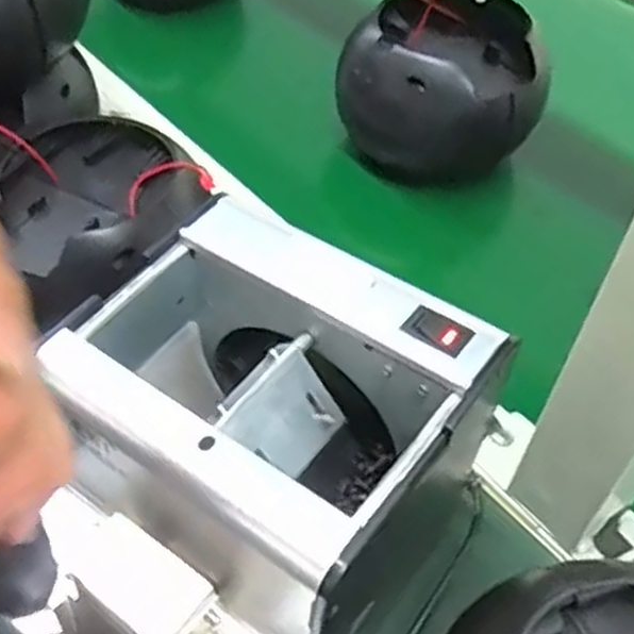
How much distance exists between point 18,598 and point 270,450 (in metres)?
0.11

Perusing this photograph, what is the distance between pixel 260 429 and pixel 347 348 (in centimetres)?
4.7

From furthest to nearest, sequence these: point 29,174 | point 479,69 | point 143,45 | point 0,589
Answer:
point 143,45 → point 479,69 → point 29,174 → point 0,589

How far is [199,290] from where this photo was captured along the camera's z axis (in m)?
0.34

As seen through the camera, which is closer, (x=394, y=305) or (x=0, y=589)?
(x=0, y=589)

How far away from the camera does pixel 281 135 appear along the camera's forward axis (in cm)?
86.1

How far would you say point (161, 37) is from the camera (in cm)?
77.4

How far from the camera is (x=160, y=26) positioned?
76.7 cm

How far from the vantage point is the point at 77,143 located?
466 mm

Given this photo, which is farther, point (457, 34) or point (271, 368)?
point (457, 34)

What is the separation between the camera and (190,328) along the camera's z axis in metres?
0.35

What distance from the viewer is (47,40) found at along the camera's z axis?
467 mm

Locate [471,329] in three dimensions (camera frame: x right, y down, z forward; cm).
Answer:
(5.0, 0.4, 29.5)

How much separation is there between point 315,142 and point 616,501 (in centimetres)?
55.7

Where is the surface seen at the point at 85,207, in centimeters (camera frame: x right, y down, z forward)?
(-12.4, -5.9, 44.0)

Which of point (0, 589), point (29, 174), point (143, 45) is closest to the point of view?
point (0, 589)

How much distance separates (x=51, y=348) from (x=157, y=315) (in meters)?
0.06

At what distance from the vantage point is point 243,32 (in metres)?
0.80

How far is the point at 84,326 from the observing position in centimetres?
29.1

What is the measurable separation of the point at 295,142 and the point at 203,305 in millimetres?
543

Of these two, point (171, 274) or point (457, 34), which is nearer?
point (171, 274)

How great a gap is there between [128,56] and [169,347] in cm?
51.2

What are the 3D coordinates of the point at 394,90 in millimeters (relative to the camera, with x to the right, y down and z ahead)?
(44, -138, 535)
